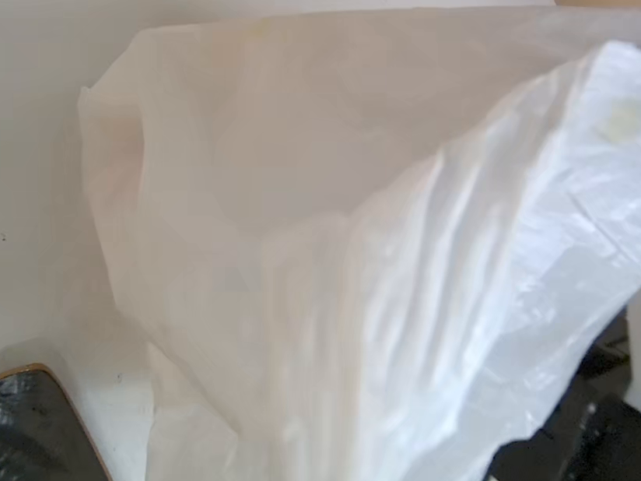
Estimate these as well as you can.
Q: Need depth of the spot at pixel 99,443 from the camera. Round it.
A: About 0.27 m
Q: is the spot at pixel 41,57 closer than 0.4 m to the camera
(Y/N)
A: Y
